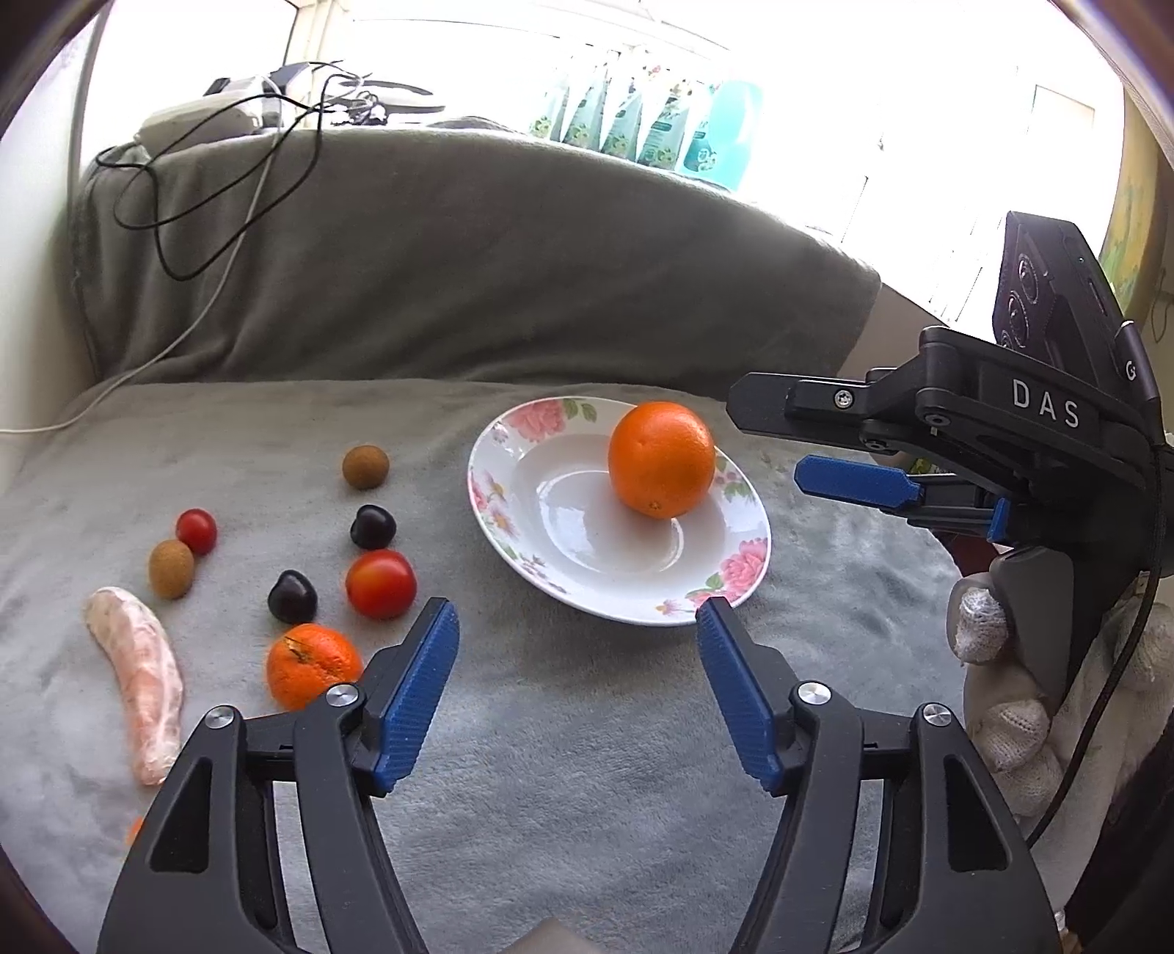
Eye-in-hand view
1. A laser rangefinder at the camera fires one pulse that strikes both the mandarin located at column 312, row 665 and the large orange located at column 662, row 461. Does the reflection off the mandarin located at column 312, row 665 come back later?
no
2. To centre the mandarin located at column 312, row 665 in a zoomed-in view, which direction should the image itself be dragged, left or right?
right
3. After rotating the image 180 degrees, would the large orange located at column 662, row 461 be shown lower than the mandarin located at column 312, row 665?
yes
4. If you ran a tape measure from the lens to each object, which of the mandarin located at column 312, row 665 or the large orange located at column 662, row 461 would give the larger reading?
the large orange
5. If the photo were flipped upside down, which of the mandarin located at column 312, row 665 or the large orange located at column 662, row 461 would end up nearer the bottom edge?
the large orange
